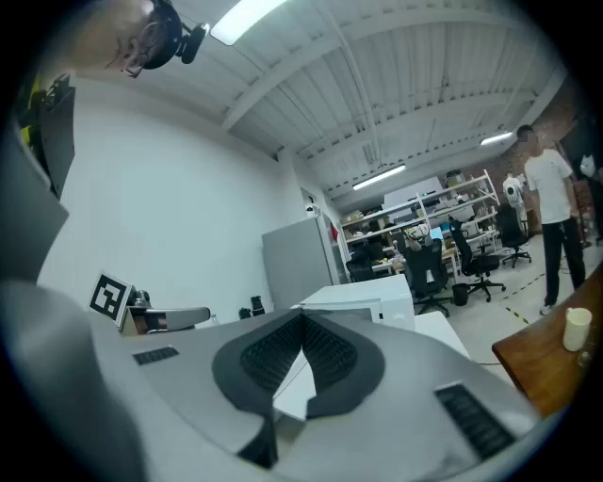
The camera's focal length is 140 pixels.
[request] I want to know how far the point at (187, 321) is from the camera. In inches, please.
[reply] Roughly 7 in.
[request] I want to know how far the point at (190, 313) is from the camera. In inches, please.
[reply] Roughly 7 in.
